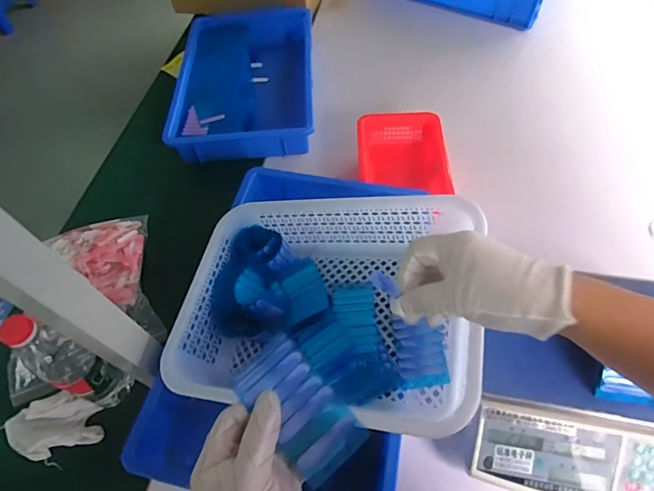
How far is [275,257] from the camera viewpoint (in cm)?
57.8

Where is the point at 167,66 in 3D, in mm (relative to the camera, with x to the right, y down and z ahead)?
(-406, -456, 1109)

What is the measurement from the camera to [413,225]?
542mm

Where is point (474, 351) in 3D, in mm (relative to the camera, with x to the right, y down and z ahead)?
(136, 98, 394)

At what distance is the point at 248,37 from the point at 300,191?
58.3cm

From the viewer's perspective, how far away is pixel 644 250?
739 millimetres

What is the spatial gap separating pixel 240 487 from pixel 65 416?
1.617 ft

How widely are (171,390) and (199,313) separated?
10.1 cm

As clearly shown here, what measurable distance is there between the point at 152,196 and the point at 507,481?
76.6cm

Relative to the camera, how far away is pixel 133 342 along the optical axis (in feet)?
1.675

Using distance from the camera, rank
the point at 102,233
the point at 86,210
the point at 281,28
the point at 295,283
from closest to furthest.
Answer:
the point at 295,283
the point at 102,233
the point at 86,210
the point at 281,28

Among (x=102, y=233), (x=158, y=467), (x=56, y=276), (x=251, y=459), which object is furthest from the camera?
(x=102, y=233)

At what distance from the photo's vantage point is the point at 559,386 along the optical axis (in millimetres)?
499

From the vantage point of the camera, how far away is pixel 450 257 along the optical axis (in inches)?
12.84

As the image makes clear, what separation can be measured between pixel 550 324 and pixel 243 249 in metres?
0.429

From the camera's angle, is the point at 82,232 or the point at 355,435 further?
the point at 82,232

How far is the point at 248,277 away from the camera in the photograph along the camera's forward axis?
0.594 metres

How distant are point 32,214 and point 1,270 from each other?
1.011 meters

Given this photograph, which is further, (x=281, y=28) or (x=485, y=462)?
(x=281, y=28)

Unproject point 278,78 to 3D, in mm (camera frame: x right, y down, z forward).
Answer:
(-117, -402, 1043)

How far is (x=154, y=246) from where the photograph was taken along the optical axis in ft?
2.652

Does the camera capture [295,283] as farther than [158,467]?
Yes

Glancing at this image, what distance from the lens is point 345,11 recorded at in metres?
1.188
